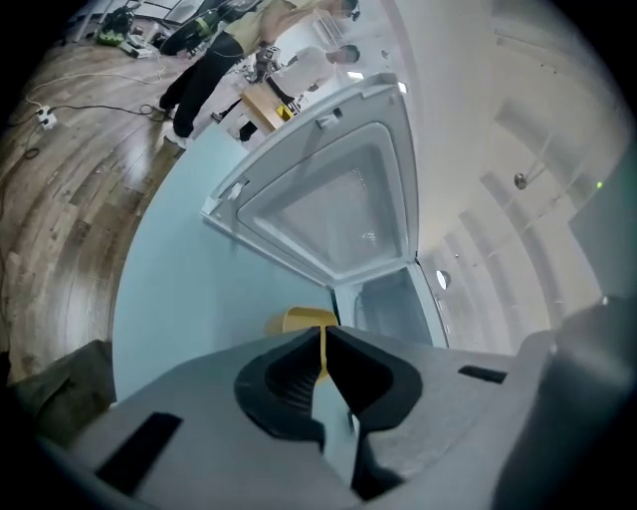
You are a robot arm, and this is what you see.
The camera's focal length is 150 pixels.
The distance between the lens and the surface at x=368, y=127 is 0.10 m.
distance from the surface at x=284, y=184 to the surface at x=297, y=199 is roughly 0.03 m
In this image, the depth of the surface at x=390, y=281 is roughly 0.53 m.
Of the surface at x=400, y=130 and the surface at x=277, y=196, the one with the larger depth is the surface at x=277, y=196.
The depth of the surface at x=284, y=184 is 0.15 m.
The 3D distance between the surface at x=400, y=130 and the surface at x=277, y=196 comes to 0.14 m.
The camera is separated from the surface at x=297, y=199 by 0.18 m.
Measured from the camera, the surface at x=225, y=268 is 0.18 m away.
